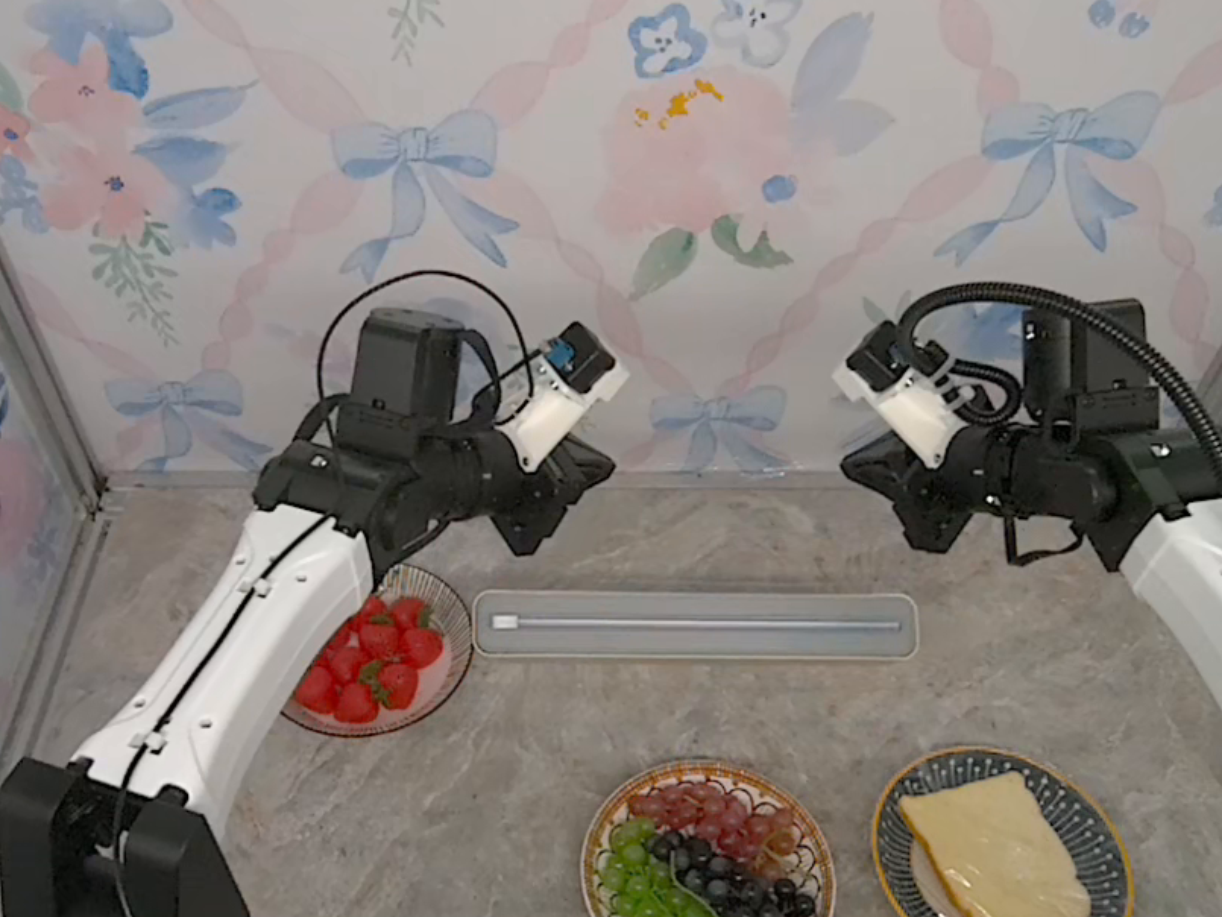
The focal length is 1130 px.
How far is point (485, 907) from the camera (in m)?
0.928
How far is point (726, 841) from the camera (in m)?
0.926
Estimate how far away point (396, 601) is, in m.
1.080
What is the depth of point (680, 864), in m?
0.909
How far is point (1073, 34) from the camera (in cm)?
90.9
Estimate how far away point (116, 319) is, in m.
1.118
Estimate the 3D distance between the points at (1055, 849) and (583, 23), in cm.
76.9
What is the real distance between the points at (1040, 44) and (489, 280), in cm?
50.5
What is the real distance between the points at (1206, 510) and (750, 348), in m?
0.628
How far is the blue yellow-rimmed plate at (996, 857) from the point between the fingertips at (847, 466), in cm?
34.7
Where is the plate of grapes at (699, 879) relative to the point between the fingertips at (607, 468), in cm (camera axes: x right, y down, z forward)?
7.5, 31.7, 7.1
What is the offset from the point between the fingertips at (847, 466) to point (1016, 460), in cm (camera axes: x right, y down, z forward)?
6.6, 1.3, -14.5
